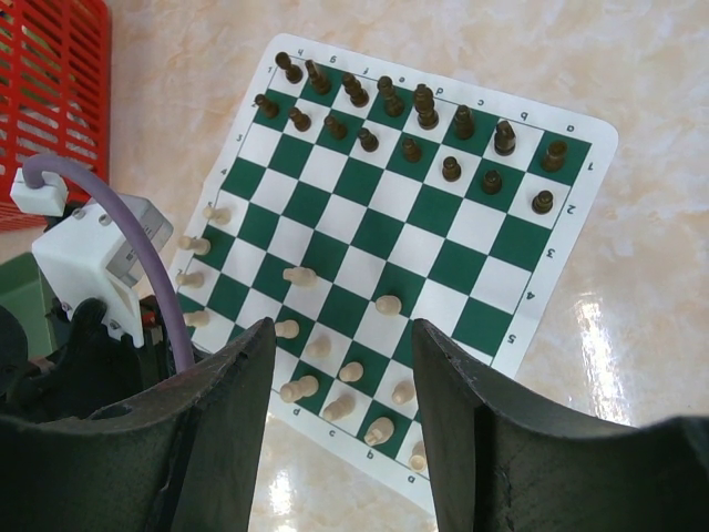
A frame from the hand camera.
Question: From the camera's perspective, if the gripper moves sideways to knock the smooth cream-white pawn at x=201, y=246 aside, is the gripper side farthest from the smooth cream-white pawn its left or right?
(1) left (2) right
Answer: (2) right

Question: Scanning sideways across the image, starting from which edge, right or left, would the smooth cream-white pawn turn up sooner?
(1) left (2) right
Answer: (1) left

